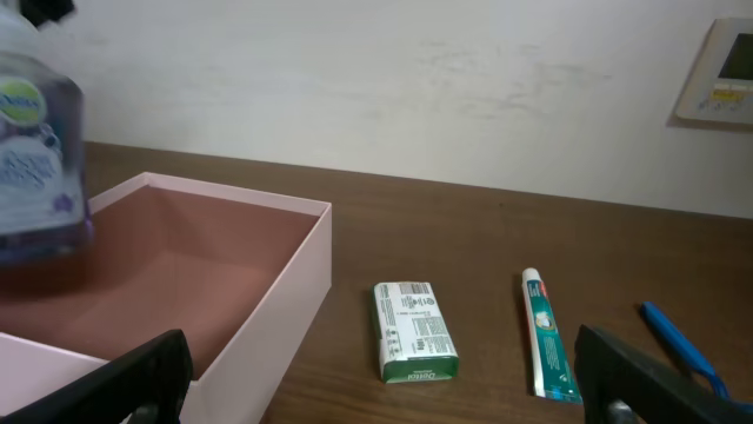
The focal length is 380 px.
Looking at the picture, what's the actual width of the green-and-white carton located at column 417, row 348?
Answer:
5.2 centimeters
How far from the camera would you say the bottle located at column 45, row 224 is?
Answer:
20.2 centimeters
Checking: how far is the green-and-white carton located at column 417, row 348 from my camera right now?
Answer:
28.2 centimeters
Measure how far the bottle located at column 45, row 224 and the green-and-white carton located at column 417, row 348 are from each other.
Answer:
24.1 centimeters
